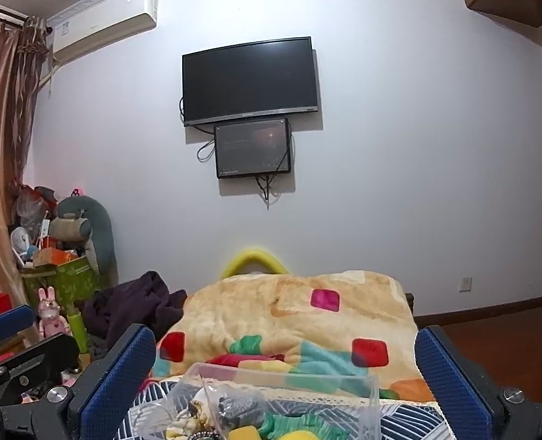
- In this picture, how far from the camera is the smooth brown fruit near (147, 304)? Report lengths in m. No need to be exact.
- I can't spot any smooth brown fruit.
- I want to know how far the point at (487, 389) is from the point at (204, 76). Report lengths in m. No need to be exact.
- Roughly 1.8 metres
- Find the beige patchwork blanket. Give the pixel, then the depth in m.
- (317, 307), 0.8 metres
